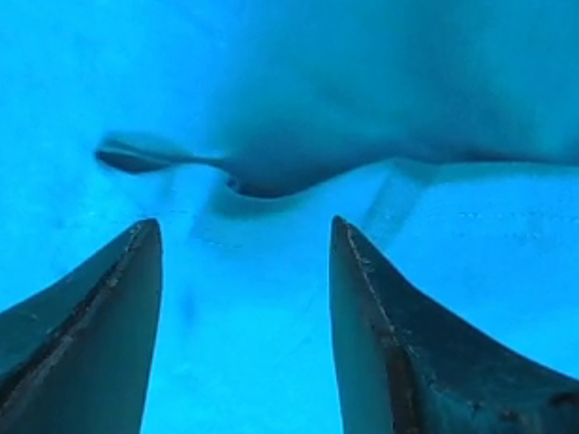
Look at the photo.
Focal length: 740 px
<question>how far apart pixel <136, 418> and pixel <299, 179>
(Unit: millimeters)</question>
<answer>roughly 69 millimeters</answer>
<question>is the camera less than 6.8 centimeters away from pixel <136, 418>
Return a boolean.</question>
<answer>false</answer>
